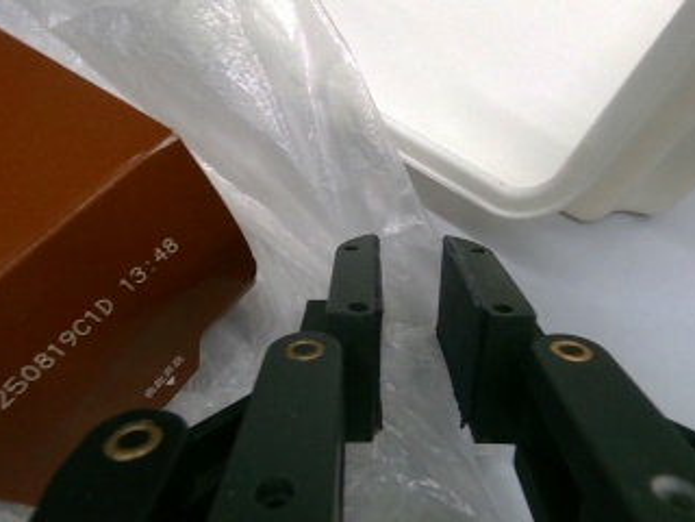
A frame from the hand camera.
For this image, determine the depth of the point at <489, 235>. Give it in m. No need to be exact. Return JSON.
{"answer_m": 0.13}

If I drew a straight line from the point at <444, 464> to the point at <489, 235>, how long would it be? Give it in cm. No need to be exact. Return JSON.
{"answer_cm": 6}

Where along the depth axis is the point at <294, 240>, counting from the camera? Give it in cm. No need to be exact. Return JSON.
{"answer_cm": 11}

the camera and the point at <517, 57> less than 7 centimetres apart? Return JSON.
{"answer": false}

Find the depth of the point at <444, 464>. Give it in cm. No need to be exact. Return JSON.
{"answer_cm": 9}

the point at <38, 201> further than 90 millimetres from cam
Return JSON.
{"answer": false}

